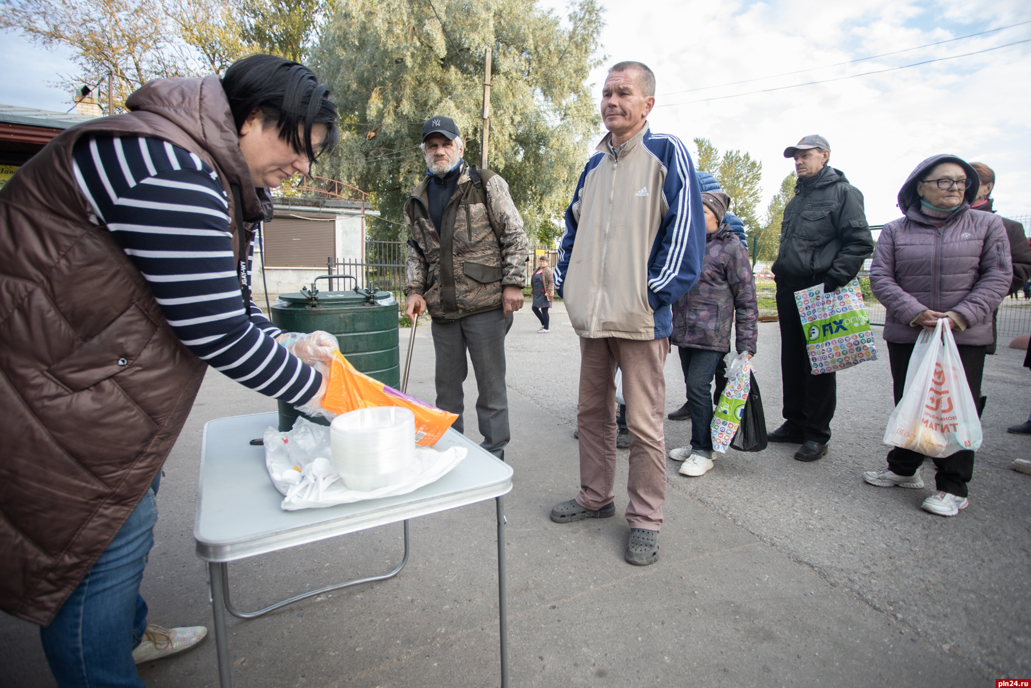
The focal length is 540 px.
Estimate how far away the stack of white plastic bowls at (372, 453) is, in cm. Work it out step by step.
Edge pixels: (330, 448), (415, 448)
Real size ≈ 18.7 cm
Size in the image = 415 - 330 = 85 px
Distance from the camera = focal length · real size / size in the image = 540 · 18.7 / 85 = 118.8 cm
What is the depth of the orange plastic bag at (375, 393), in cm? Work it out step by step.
Edge pixels: (329, 371), (444, 432)
Real size ≈ 34.1 cm
Size in the image = √((444 - 329)² + (432 - 371)²) = 130 px
Distance from the camera = focal length · real size / size in the image = 540 · 34.1 / 130 = 141.6 cm
